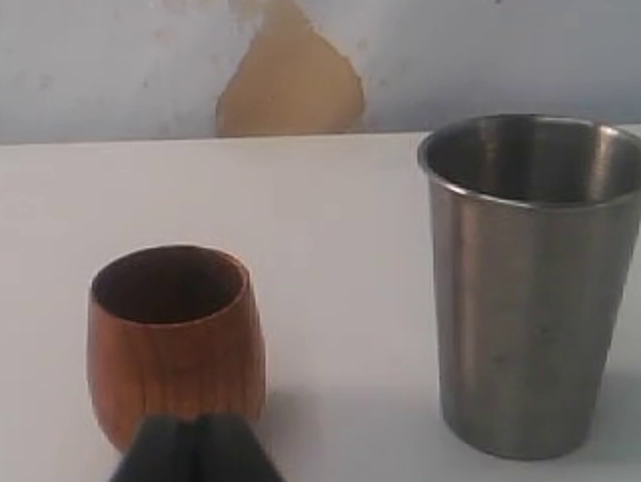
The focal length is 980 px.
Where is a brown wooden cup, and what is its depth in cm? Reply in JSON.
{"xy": [174, 343], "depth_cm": 38.3}
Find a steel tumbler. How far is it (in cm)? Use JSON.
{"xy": [534, 283], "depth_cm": 35.7}
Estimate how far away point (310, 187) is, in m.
0.680
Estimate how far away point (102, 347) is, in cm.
40.0
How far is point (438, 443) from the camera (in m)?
0.419
